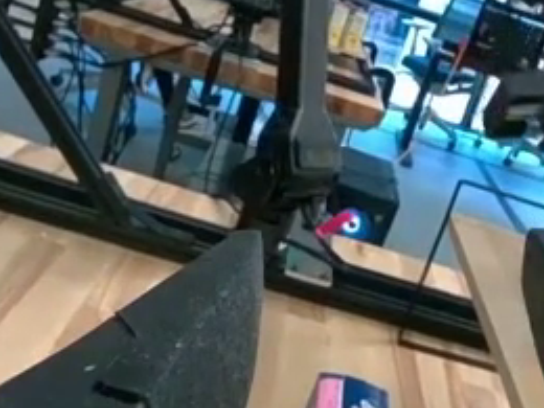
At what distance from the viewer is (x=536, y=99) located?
1.288 ft

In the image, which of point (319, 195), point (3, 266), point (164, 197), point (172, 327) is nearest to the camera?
point (172, 327)

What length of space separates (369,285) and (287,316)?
0.11m

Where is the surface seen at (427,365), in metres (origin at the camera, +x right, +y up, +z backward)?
(0.152, -0.154, -0.656)

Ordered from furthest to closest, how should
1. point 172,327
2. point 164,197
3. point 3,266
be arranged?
1. point 164,197
2. point 3,266
3. point 172,327

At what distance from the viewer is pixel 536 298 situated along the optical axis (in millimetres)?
98

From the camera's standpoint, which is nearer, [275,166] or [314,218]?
[275,166]

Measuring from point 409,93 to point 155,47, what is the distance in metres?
2.35

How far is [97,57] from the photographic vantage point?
6.257 feet

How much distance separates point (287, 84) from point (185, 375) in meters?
0.61

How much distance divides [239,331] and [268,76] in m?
1.54

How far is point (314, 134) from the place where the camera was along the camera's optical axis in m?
0.66

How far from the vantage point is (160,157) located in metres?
2.54

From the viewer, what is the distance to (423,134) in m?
3.89

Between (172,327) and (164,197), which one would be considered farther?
(164,197)

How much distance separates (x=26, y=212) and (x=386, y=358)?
382 mm

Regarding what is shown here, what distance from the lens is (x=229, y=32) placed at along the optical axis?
5.844 ft

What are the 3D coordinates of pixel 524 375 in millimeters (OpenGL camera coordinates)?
(149, -101, -394)

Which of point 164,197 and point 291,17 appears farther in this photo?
point 164,197

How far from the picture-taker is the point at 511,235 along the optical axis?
2.025 feet

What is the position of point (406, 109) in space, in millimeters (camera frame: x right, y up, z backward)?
(774, 538, -3782)

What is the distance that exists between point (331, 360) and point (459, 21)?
338.6cm

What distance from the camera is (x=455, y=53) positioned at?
366.1cm
